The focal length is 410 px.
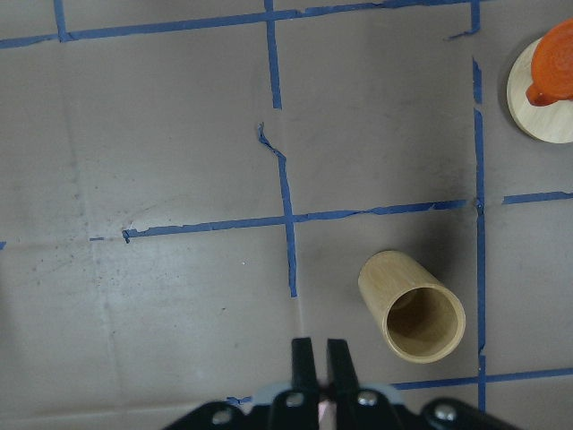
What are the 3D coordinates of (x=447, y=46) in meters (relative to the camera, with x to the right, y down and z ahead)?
(0.181, -0.194, 0.482)

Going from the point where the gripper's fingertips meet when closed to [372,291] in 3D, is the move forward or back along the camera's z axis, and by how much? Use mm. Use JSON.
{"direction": "forward", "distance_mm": 296}

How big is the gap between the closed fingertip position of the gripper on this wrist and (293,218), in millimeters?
360

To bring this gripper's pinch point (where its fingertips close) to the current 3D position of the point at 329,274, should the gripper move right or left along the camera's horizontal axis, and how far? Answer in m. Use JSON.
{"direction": "right", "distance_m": 0.038}

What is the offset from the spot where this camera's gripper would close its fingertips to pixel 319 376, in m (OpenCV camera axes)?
(0.026, 0.159, 0.392)

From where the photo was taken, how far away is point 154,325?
53.9cm

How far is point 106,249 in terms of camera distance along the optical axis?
52.2 centimetres

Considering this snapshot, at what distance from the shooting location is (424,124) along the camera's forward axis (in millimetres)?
497

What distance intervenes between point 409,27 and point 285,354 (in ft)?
1.417

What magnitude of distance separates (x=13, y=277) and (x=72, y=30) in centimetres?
31.5

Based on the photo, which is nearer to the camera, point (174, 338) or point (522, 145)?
point (522, 145)

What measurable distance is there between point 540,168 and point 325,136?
0.874 ft

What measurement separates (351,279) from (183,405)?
28.5 centimetres

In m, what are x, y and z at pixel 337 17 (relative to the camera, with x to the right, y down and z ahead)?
(0.053, -0.225, 0.477)

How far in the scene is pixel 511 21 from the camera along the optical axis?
477mm

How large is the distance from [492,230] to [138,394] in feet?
1.676

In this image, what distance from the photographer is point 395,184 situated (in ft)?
1.668

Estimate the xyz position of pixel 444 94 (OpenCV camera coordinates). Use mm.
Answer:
(181, -140, 491)

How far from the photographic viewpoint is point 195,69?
0.486 m

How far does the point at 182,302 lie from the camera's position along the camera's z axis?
0.534m

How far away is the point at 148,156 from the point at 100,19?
16.4 centimetres

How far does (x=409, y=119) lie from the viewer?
496 mm

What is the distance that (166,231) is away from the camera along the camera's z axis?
51.8 cm

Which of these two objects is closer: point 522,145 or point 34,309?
point 522,145

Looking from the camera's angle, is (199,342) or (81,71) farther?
(199,342)
